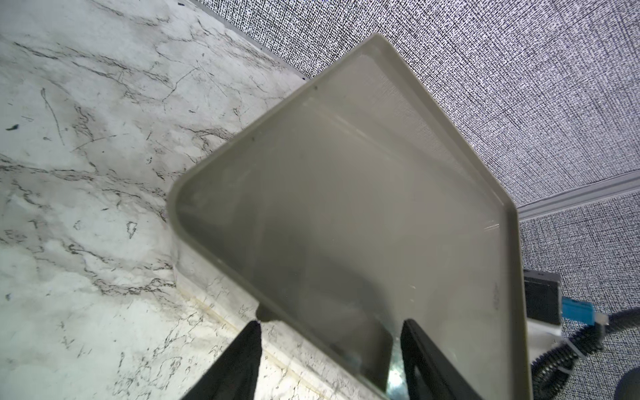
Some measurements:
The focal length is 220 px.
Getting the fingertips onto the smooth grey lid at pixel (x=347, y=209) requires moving 0.011m right, 0.035m up and 0.035m forward.
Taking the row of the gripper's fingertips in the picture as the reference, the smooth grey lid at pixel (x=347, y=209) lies above it.
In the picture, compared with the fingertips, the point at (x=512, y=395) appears lower.
